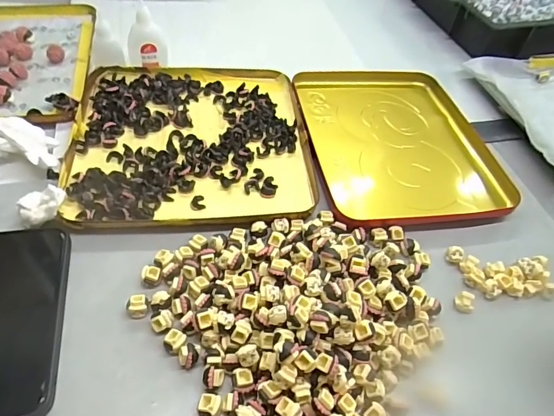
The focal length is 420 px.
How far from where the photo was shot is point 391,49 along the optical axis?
660 millimetres

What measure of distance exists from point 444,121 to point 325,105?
151 mm

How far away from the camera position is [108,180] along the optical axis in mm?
400

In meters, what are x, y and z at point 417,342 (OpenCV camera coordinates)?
(0.109, 0.104, 0.328)

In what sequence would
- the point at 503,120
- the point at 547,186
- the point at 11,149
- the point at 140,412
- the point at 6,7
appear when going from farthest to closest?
1. the point at 6,7
2. the point at 503,120
3. the point at 547,186
4. the point at 11,149
5. the point at 140,412

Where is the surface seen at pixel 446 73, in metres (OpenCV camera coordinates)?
(0.247, -0.197, 0.618)

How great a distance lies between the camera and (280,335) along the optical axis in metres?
0.301

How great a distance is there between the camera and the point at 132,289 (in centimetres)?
34.7

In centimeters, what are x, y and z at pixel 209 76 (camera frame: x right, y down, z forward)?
(-8.5, -16.6, 53.6)

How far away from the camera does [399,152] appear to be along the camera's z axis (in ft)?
1.619

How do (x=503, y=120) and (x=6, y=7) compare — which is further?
(x=6, y=7)

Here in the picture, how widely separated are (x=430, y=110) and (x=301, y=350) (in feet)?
1.260

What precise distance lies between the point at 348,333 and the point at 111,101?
362 mm

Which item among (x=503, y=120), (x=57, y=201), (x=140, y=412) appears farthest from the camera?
(x=503, y=120)

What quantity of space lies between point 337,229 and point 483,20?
44.0 centimetres

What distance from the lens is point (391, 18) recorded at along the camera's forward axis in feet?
2.380

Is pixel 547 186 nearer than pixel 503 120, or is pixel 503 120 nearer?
pixel 547 186

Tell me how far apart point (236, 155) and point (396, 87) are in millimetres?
258

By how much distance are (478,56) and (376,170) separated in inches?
11.62

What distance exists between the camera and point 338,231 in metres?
0.392

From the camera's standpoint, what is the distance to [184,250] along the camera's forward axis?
1.188 ft

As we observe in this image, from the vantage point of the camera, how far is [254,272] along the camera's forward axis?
355 mm

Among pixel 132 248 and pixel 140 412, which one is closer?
pixel 140 412
